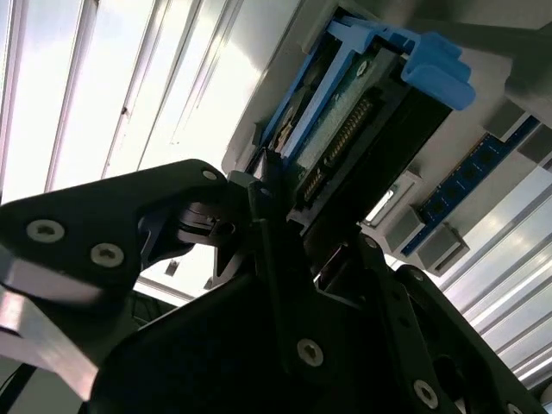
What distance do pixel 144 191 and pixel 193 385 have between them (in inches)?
1.99

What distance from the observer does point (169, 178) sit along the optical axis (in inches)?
3.84

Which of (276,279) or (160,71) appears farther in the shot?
(160,71)

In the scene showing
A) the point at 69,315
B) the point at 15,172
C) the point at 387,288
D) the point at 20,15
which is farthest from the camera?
the point at 15,172

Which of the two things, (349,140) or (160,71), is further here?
(160,71)

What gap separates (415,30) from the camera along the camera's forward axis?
7.97 inches

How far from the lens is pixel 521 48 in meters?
0.110

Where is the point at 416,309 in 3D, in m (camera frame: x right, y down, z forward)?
(0.045, 0.033, 0.108)

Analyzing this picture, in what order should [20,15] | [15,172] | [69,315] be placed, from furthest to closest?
[15,172] → [20,15] → [69,315]

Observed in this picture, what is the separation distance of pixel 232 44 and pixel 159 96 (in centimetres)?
6.4

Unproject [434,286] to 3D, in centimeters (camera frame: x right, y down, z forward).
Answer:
(5.4, 2.8, 11.5)

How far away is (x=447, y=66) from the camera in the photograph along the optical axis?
8.7cm

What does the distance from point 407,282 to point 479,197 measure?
0.197 meters

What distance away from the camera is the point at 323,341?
0.227ft

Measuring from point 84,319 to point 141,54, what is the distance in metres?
0.213

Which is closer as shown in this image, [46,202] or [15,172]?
[46,202]

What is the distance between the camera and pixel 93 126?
0.840 ft

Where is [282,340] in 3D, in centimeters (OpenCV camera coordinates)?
(0.2, 2.5, 6.4)

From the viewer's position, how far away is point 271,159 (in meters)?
0.156

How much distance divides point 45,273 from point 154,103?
0.689 ft

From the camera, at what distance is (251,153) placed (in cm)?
23.5

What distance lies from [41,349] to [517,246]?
35.4 cm

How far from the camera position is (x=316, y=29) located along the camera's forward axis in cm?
19.7
